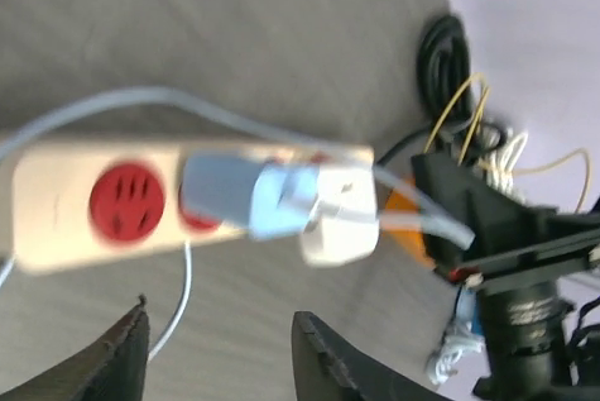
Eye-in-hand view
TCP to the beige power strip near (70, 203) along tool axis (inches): 2.1
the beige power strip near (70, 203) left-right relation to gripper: left
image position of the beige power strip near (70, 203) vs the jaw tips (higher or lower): higher
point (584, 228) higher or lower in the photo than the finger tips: higher
